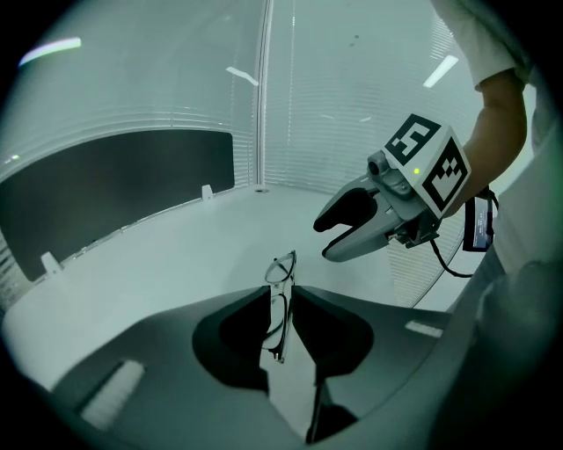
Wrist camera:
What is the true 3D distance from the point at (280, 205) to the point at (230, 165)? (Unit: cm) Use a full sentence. The point at (280, 205) and the point at (230, 165) are 29.8 cm apart.
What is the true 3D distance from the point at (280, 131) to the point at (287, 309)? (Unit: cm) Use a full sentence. The point at (280, 131) and the point at (287, 309) are 74.0 cm apart.
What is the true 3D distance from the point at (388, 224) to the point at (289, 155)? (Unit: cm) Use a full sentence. The point at (388, 224) and the point at (289, 155) are 63.6 cm apart.
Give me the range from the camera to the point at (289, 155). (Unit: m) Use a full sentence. In this image, the depth of the point at (289, 155) is roughly 0.636 m.
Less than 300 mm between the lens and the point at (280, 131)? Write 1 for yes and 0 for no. 0
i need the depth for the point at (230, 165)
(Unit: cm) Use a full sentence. The camera is separated from the point at (230, 165) by 52.7 cm.
